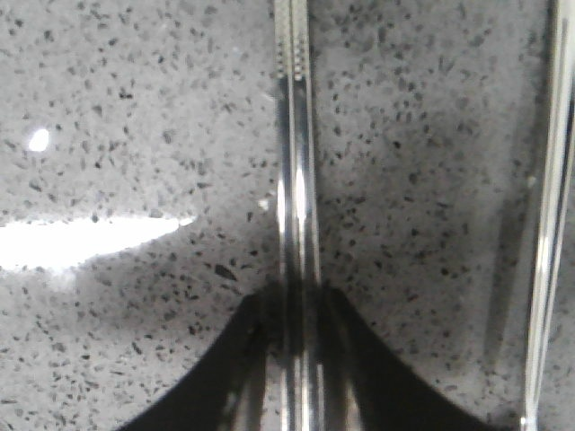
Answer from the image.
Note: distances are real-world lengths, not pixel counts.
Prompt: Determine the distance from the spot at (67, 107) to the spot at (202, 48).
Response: Roughly 1.4 in in a straight line.

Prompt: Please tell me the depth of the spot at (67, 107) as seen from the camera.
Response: 4.3 in, roughly.

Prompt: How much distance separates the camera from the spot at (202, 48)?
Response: Depth: 4.3 in.

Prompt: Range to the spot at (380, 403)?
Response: Roughly 2.6 in.

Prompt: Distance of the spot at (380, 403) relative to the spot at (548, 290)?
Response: 3.4 in or so.

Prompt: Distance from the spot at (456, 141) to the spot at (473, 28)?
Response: Looks like 1.1 in.

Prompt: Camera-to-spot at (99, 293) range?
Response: Roughly 4.7 in from the viewpoint.

